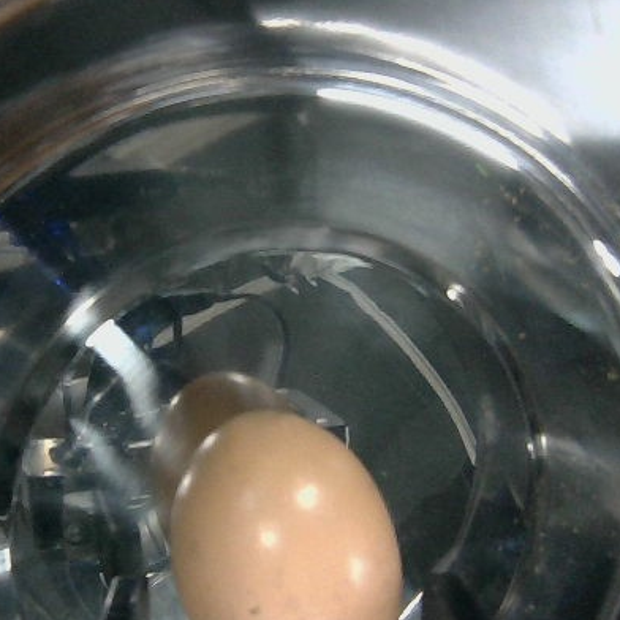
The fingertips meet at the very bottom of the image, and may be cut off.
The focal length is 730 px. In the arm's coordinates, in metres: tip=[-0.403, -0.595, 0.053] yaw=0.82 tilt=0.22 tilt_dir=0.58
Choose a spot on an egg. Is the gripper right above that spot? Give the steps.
Egg: at (287, 557)
Going straight down, the gripper lands at: (282, 613)
Error right in the image ≈ -0.006 m
Error up in the image ≈ 0.026 m
Image right, in the arm's axes = (cos(yaw), sin(yaw)) = (cos(0.82), sin(0.82)) = (0.682, 0.731)
Image up, in the arm's axes = (-sin(yaw), cos(yaw)) = (-0.731, 0.682)
Move = error right × image right + error up × image up = -0.006 × (0.682, 0.731) + 0.026 × (-0.731, 0.682) = (-0.023, 0.013) m
Goal = tip + move = (-0.403, -0.595) + (-0.023, 0.013) = (-0.426, -0.582) m
Distance to move = √((-0.023)² + 0.013²) = 0.026 m
Lined up (within 0.02 m)? 0.026 ≥ 0.02, so no
